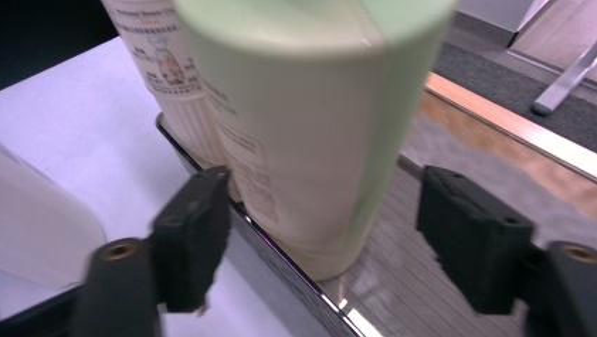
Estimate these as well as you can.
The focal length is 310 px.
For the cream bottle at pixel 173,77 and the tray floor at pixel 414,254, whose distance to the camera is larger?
tray floor
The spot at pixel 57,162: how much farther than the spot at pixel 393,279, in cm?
7
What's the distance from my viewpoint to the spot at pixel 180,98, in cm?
15
